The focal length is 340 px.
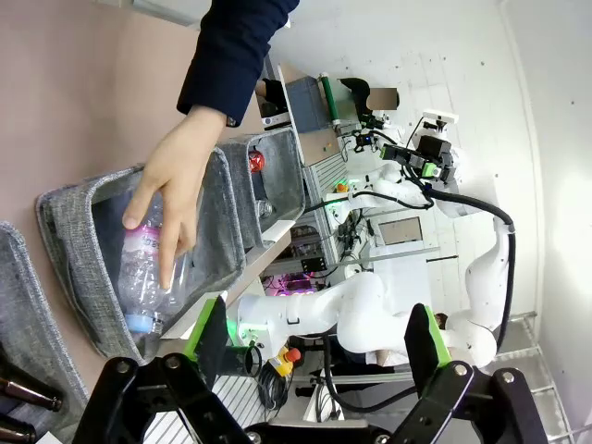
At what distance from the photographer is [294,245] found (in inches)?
82.30

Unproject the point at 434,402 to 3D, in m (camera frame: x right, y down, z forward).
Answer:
(0.039, 0.050, 0.080)

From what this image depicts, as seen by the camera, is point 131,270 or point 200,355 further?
point 131,270

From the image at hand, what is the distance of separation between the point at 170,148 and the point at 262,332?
662mm

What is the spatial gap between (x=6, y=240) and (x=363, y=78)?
3307 mm

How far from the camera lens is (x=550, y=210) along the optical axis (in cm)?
265.8

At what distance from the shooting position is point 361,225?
2690 millimetres

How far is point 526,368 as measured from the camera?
9.089ft

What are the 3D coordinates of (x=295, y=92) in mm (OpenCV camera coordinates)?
(-1, -691, 1641)

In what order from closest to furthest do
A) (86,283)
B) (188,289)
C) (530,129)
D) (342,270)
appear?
(86,283)
(188,289)
(342,270)
(530,129)

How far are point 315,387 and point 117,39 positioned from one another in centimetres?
115.8

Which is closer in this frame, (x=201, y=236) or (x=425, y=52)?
(x=201, y=236)

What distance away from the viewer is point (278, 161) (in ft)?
2.840

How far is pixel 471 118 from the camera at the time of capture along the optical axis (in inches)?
111.83

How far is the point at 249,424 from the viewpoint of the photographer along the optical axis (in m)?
0.859

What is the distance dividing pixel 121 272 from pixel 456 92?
326.3 centimetres

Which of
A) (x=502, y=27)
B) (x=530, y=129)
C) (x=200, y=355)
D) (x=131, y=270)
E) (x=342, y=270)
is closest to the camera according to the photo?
(x=200, y=355)

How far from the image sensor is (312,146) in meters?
1.919

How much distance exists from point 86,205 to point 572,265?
3423mm

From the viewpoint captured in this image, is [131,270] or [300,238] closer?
[131,270]

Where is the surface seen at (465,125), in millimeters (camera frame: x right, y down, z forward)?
(1655, -989, 2884)

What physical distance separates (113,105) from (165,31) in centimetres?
24.0

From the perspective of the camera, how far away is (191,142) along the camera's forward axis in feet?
1.085
